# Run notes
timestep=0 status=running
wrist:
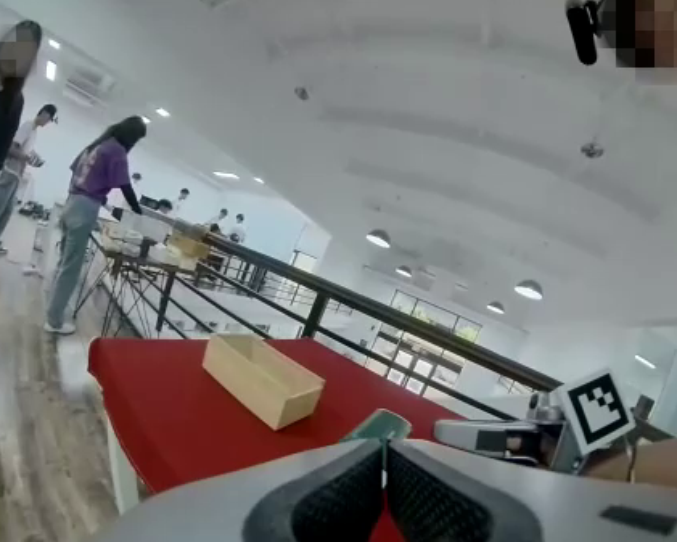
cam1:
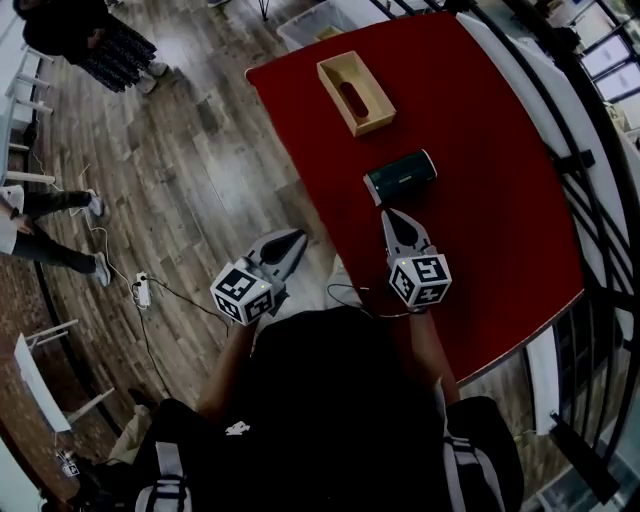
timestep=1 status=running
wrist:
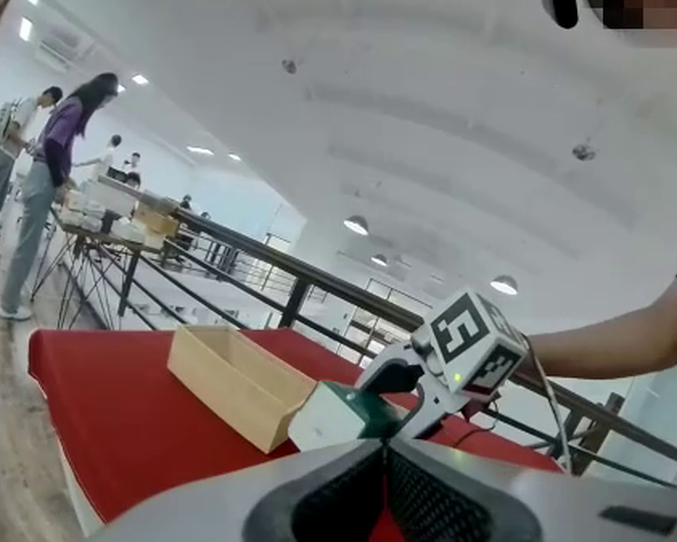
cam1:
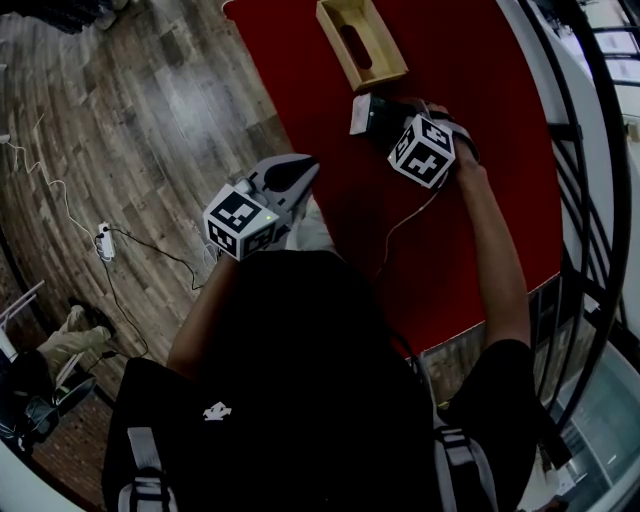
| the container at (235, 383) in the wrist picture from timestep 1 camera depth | 0.30 m. |
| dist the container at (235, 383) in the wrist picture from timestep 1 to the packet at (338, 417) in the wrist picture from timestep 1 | 0.17 m. |
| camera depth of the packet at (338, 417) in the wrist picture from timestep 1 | 0.21 m. |
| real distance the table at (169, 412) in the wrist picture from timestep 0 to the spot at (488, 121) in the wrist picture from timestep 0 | 3.76 m. |
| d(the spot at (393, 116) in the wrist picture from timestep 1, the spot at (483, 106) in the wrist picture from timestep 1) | 1.29 m. |
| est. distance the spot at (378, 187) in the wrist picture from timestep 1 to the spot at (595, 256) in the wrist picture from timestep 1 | 4.30 m. |
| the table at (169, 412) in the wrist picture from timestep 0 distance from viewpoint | 0.30 m. |
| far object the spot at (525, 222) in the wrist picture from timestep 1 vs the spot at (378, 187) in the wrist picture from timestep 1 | The spot at (378, 187) in the wrist picture from timestep 1. |
